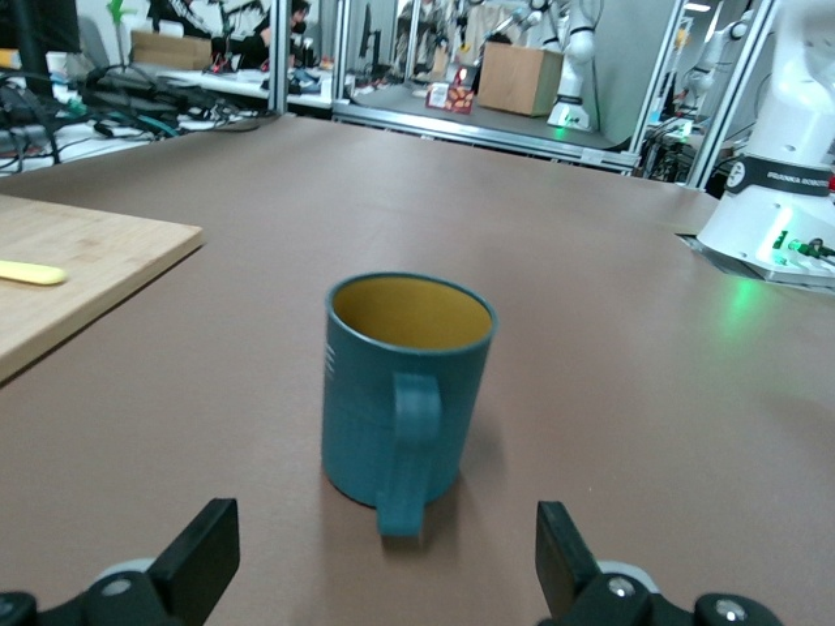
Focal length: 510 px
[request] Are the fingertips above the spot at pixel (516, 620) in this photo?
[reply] yes
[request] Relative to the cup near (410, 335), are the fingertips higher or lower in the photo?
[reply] lower
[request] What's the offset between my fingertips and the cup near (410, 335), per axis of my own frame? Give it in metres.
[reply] right by 0.004; up by 0.043; forward by 0.115
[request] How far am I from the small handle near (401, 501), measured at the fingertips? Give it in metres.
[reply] 0.045
